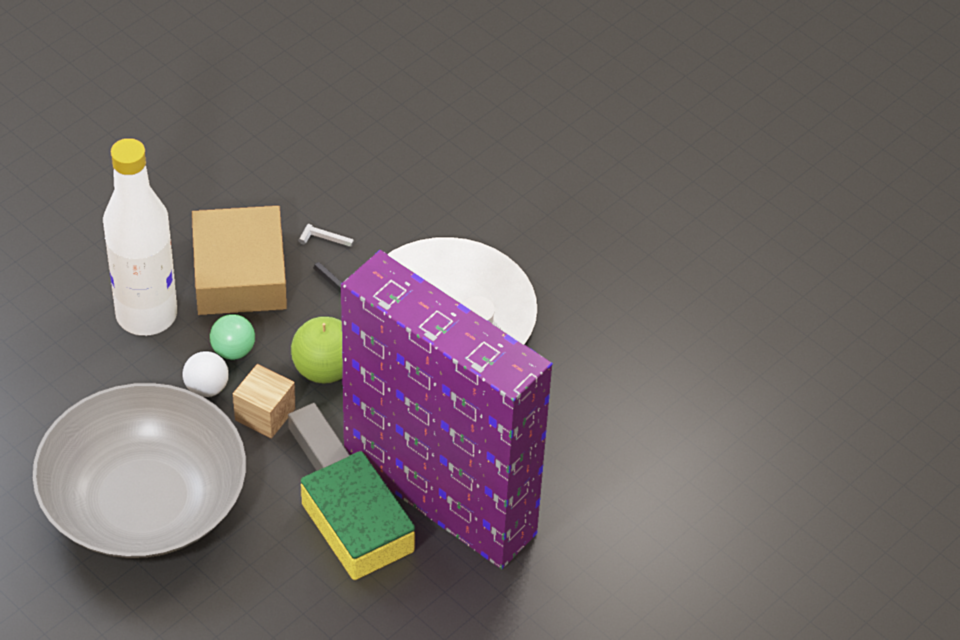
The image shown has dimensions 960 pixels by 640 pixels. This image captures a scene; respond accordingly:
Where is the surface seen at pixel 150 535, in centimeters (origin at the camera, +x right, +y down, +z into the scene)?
(-30.0, 19.6, 224.9)

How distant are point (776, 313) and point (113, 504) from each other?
0.677 m

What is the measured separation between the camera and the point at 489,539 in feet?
7.294

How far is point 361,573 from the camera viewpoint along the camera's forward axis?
2.227 meters

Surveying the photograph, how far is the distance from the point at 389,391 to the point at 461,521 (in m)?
0.148

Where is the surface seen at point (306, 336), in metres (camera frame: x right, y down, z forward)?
(-0.164, 0.016, 2.336)

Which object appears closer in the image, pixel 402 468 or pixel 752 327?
pixel 402 468

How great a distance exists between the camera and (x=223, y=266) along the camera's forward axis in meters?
2.405

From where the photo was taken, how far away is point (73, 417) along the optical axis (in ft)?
7.495

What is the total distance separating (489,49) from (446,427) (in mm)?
643

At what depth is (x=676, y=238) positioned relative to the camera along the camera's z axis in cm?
250.1

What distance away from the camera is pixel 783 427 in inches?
92.72

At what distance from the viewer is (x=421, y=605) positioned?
2.217 metres

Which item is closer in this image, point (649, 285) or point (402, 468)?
point (402, 468)

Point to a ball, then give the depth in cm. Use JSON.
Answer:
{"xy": [232, 337], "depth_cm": 235.4}

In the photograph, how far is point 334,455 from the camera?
2.287 meters

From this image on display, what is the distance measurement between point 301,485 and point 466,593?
0.181m
